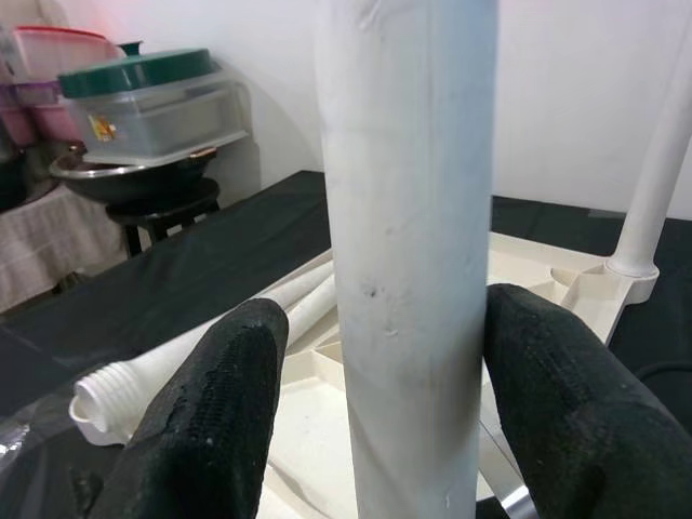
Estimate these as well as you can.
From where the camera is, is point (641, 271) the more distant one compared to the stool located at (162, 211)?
no
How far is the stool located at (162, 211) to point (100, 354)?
503 millimetres
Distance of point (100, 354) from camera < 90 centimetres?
yes
